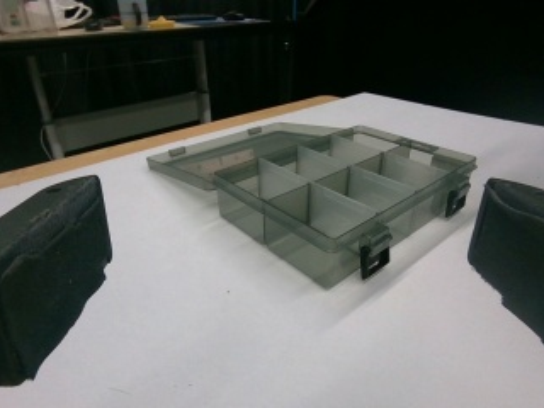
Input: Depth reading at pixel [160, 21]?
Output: 129.0 centimetres
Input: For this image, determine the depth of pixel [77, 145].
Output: 164.4 centimetres
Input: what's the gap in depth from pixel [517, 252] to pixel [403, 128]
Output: 47.5 centimetres
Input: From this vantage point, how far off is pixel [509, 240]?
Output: 7.3 centimetres
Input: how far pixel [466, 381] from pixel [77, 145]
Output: 179.3 centimetres
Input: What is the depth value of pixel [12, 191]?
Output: 36.4 centimetres
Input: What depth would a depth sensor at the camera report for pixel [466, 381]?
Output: 18.4 centimetres
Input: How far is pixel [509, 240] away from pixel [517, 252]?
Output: 0.3 centimetres
